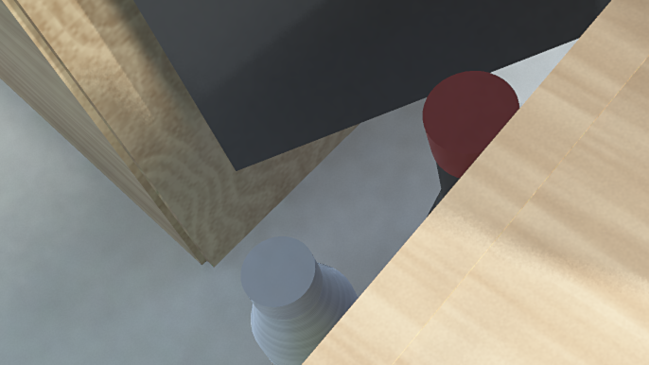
If you stretched a string from the point at (507, 330) straight to the point at (170, 36), how long would it be? -> 24.9 centimetres
Which is closer to where the photo was taken from, the point at (170, 36) or the point at (646, 63)? -> The point at (646, 63)
The point at (238, 94) closer than the point at (507, 330)? -> No
How far away from the viewer does the point at (420, 67) sit? -> 51.1 centimetres
If I'm looking through this camera, how far away is the point at (452, 2)? -> 48.0 centimetres
Need depth of the point at (592, 8) from the camera. -> 51.2 centimetres
